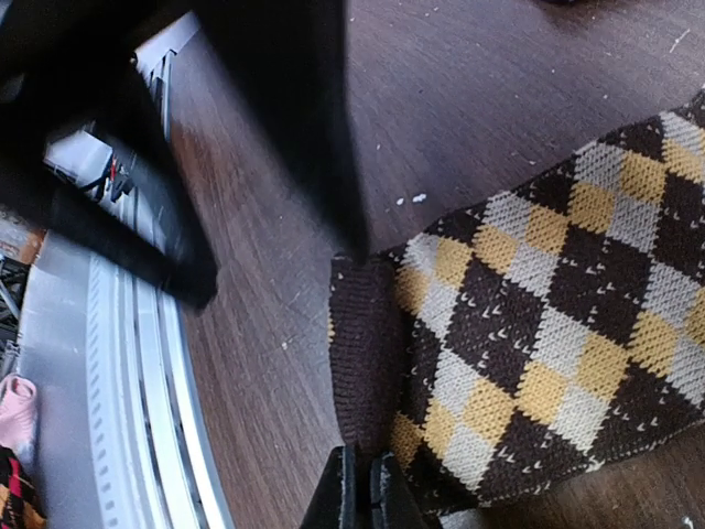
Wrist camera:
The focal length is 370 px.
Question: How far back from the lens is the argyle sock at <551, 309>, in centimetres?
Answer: 7.9

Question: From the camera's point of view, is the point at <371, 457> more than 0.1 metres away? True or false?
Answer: false

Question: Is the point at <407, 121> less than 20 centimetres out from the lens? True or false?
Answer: true

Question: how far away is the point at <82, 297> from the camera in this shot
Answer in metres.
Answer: 0.278

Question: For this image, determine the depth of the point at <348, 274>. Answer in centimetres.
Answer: 11.1

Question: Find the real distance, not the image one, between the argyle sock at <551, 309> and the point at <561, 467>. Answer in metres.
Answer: 0.037

